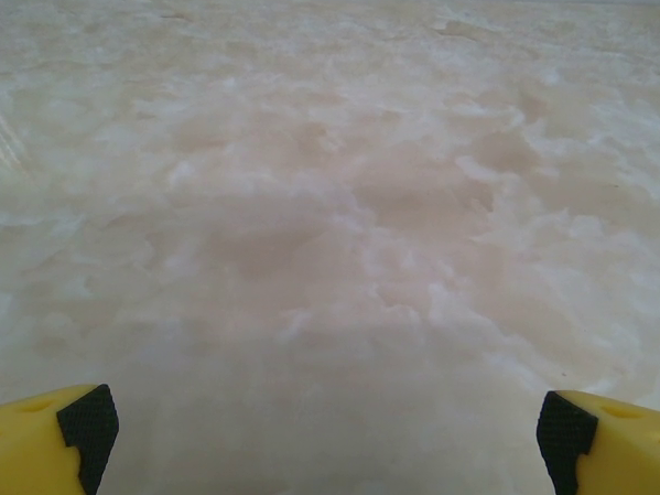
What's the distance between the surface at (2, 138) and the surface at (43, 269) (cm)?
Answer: 10.1
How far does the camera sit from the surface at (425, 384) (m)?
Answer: 0.160
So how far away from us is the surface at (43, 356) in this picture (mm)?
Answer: 157
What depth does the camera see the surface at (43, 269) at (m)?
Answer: 0.181
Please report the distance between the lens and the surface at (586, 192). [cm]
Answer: 23.1
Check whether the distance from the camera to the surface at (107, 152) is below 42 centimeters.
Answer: Yes
